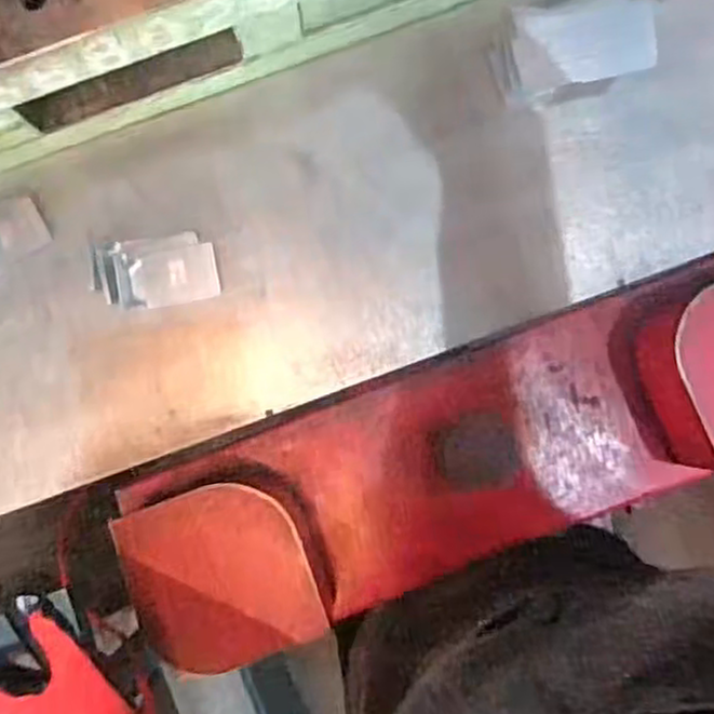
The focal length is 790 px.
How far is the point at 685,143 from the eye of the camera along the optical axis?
0.55 meters

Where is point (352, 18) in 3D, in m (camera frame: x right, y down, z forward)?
(-0.003, -0.223, 0.504)

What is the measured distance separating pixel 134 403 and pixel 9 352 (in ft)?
0.30

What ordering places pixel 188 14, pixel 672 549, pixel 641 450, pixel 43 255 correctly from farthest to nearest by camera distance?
pixel 672 549 > pixel 641 450 > pixel 43 255 > pixel 188 14

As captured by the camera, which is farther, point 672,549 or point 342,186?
point 672,549

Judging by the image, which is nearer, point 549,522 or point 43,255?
point 43,255

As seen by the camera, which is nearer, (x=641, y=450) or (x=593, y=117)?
(x=593, y=117)

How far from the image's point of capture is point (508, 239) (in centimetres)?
53.7

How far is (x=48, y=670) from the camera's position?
1.424ft

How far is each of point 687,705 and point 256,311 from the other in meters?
0.35

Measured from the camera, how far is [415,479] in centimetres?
63.6

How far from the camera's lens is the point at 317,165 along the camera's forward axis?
540mm

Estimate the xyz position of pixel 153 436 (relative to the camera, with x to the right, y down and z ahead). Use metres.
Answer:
(-0.135, 0.051, 0.526)

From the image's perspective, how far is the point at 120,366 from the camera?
0.53 m

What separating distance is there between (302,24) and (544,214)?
204 millimetres

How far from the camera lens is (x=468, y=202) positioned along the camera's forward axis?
0.53 metres

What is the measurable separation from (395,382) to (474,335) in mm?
117

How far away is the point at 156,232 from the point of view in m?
0.53

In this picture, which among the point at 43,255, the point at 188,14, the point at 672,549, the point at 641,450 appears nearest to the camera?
the point at 188,14

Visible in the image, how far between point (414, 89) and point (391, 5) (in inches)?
2.31

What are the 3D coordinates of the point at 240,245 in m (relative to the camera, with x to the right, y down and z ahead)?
(-0.079, -0.077, 0.528)

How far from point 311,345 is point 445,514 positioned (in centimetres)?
19.6

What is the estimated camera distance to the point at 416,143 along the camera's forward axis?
538 mm
